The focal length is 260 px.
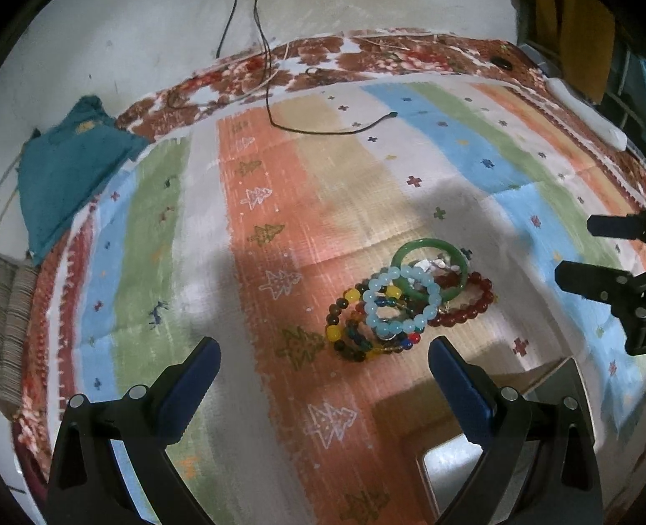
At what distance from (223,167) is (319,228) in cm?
19.8

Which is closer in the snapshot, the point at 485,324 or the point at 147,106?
the point at 485,324

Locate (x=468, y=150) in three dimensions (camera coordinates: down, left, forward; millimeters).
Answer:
(-176, -225, 325)

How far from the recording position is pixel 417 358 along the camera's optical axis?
7.60 inches

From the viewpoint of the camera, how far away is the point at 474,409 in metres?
0.06

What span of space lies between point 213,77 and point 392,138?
0.60 metres

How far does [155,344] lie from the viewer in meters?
0.22

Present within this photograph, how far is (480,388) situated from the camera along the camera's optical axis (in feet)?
0.21

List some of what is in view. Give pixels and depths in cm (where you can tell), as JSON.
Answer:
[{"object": "light blue bead bracelet", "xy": [400, 302]}, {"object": "striped cloth", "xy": [279, 252], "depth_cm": 25.9}, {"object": "teal cloth", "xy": [66, 169]}, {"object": "green bangle", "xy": [430, 265]}, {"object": "dark red bead bracelet", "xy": [466, 306]}, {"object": "black cable", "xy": [320, 133]}]

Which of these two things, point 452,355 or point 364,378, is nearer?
point 452,355

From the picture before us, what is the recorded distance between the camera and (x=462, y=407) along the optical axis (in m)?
0.07

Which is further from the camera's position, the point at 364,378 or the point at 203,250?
the point at 203,250

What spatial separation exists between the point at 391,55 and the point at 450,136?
46.3cm

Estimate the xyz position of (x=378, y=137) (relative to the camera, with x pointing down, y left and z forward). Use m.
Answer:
(-0.190, -0.084, 0.351)

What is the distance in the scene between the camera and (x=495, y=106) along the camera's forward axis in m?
0.43

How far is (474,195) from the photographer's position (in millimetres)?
273

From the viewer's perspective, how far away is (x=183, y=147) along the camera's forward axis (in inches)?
15.86

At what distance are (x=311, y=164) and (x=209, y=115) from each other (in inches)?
13.50
